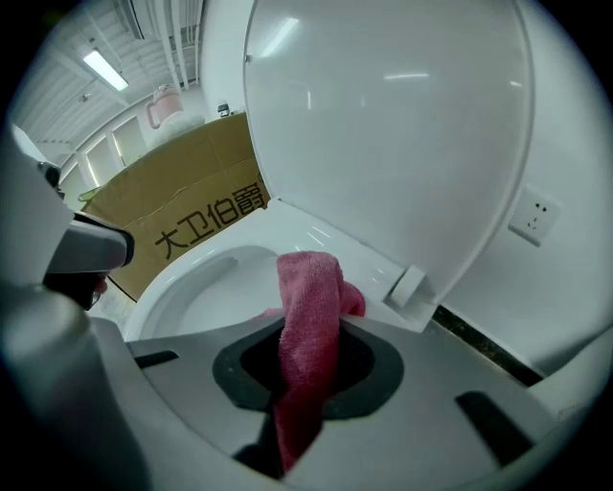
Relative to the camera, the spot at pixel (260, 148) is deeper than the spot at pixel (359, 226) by 4.3 inches.
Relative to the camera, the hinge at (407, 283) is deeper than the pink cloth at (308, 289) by 1.0 inches.
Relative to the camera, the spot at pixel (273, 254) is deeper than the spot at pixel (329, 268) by 5.4 inches.
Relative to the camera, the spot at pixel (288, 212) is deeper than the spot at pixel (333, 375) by 7.5 inches.
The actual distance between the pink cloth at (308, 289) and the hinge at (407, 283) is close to 3.4 inches.
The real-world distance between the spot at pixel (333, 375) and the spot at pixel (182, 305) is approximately 13.6 inches.
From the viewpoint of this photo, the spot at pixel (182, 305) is 9.5 inches away.
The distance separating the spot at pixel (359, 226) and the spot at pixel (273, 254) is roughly 5.6 inches.
